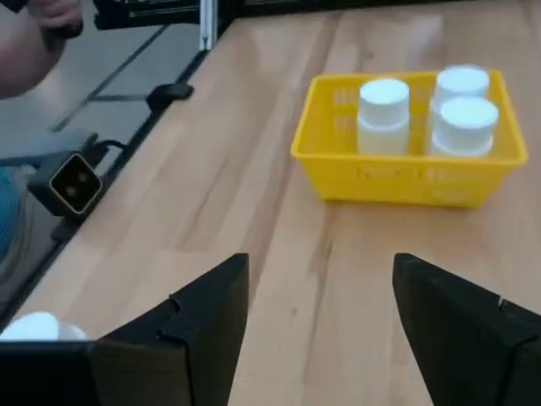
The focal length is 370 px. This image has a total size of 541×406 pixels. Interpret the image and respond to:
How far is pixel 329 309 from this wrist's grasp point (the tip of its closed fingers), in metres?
0.145

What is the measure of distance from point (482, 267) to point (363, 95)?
148 mm

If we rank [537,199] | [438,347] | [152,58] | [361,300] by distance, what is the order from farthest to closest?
1. [152,58]
2. [537,199]
3. [361,300]
4. [438,347]

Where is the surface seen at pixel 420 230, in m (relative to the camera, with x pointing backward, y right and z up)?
(-0.268, 0.112, -0.021)

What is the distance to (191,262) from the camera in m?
0.292

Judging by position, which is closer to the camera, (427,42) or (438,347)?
(438,347)

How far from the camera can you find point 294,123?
388 millimetres

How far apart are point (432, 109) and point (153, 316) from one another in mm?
263

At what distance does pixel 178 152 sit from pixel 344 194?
19.2cm

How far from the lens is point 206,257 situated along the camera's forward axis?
0.292 m

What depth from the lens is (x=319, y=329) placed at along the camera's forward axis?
0.234 metres

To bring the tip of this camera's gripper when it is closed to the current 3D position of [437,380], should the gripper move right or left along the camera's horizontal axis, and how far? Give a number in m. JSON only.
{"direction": "right", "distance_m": 0.023}

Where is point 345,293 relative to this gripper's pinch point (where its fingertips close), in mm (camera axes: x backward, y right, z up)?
(-138, 36, -43)

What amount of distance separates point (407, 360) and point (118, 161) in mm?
339

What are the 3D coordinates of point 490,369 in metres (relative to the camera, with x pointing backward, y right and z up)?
(-0.061, 0.038, -0.029)

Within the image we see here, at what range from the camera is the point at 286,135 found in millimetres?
375

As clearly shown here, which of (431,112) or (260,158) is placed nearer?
(431,112)

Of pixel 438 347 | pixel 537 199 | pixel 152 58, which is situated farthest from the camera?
pixel 152 58

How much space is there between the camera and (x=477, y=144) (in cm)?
23.4

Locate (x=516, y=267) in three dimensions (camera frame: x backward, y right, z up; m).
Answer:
(-0.234, 0.163, -0.043)

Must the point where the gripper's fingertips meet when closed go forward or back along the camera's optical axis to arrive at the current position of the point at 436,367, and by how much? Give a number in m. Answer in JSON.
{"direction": "back", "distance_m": 0.029}

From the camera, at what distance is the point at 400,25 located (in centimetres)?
49.1

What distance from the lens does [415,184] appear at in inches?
10.26

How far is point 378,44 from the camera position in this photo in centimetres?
46.7

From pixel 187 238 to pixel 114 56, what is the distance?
9.562 ft

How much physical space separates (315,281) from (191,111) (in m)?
0.280

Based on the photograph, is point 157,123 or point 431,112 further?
point 157,123
